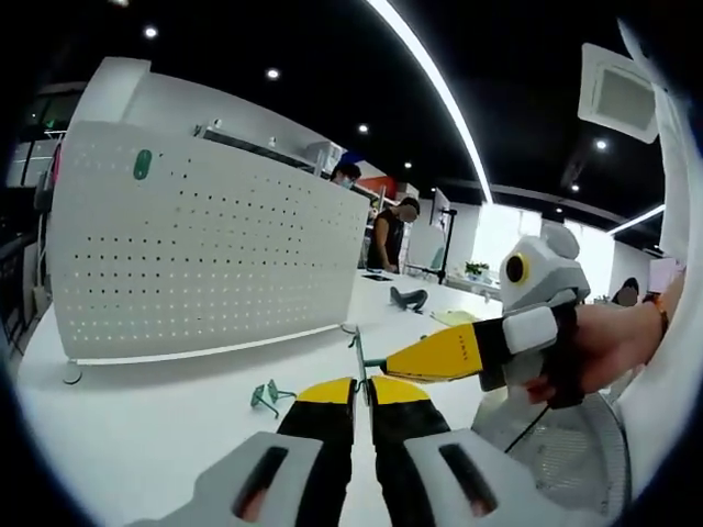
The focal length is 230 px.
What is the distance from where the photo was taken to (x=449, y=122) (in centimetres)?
274.0

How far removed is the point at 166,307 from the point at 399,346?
541 millimetres

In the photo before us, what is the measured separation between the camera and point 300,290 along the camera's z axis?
51.1cm

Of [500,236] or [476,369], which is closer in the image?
[476,369]

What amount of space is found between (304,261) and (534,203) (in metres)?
6.070

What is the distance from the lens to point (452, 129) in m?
2.891

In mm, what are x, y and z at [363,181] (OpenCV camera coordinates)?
(112, -1699, 4301)

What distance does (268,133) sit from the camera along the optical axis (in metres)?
2.571

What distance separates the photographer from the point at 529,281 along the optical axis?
0.472 feet

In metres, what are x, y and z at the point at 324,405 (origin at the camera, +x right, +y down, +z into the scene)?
(-0.012, 0.052, 0.077)

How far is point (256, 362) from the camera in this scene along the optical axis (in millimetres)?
379

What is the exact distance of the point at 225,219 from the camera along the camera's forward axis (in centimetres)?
33.7

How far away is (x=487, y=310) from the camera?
48.52 inches

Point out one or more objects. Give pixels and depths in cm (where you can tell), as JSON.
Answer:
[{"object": "upright white perforated mounting plate", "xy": [198, 253], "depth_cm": 31.1}, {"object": "white table", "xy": [143, 428]}]

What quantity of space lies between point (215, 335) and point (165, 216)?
231 mm

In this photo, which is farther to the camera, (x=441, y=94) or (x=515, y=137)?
(x=515, y=137)

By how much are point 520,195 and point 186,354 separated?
6.119 m

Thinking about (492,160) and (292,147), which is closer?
(292,147)
